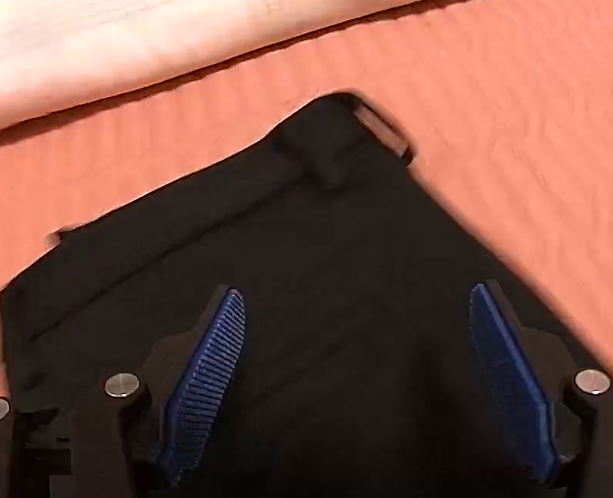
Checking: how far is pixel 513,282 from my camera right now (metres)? It's 0.164 m away.
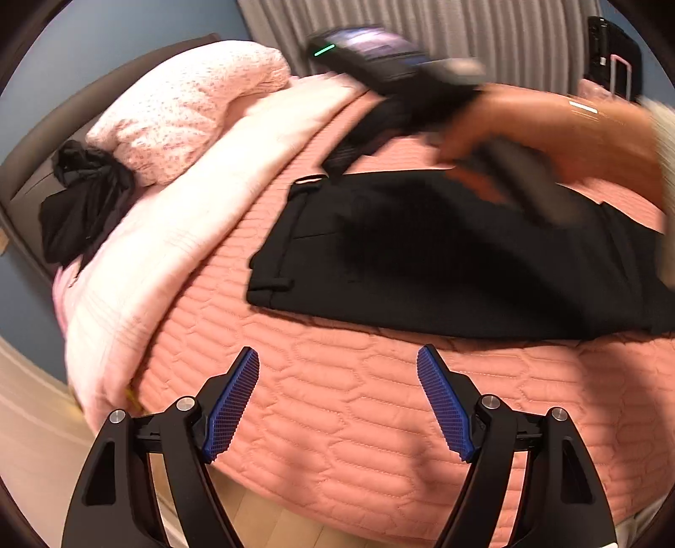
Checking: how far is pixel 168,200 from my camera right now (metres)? It's 0.377 m away.
